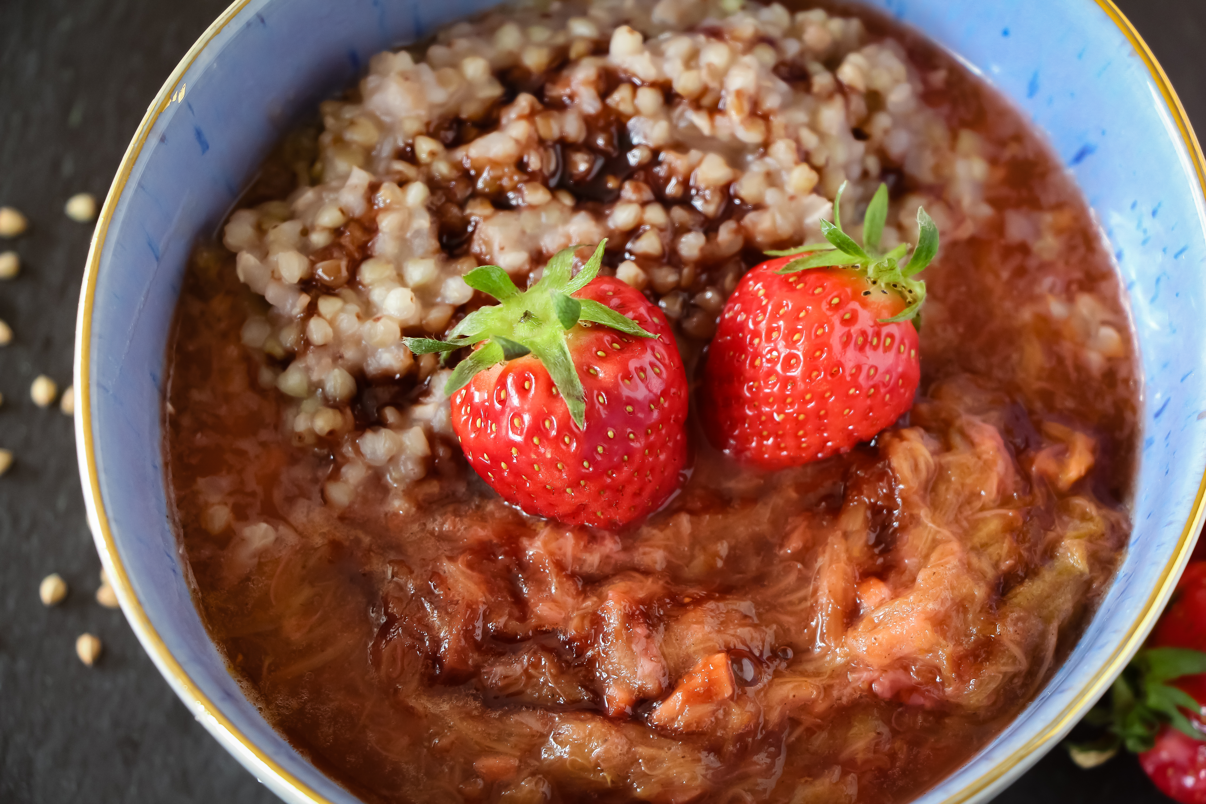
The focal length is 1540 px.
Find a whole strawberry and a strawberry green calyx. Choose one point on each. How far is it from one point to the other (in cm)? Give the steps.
Whole strawberry: pixel (569, 396), depth ≈ 20.6 cm
Strawberry green calyx: pixel (528, 324), depth ≈ 21.1 cm
Difference across the image ≈ 1.1 cm
Depth difference = 21.1 − 20.6 = 0.5 cm
Total distance = √(difference across the image² + depth difference²) = √(1.1² + 0.5²) = 1.2 cm
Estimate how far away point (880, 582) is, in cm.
22.8
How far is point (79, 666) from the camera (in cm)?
27.3
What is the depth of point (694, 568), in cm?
23.4
